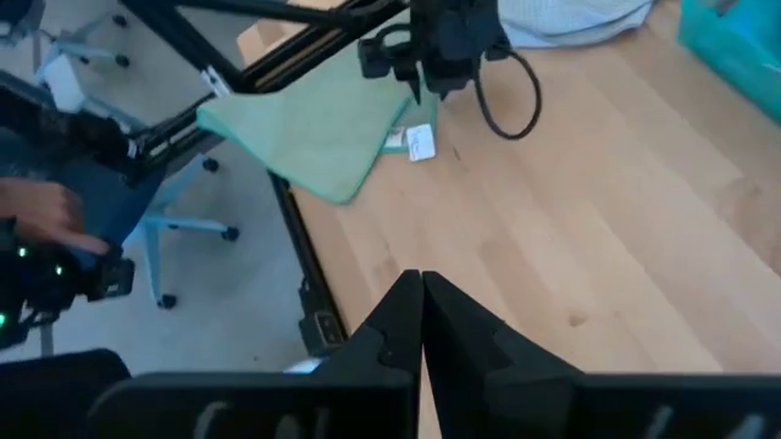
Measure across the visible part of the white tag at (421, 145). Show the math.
Real span ≈ 5.1 cm
Edge pixels: (417, 125), (424, 159)
Apparent span = √((424 − 417)² + (159 − 125)²) = 35 px
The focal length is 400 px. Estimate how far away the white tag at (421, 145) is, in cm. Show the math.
Depth = focal length × real span ÷ apparent span = 400 × 5.1 ÷ 35 = 58.3 cm
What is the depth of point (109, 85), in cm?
236.0
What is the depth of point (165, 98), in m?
2.149
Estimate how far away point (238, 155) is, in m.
1.843
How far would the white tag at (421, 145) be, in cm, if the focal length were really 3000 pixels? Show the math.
Depth = focal length × real span ÷ apparent span = 3000 × 5.1 ÷ 35 = 437.1 cm
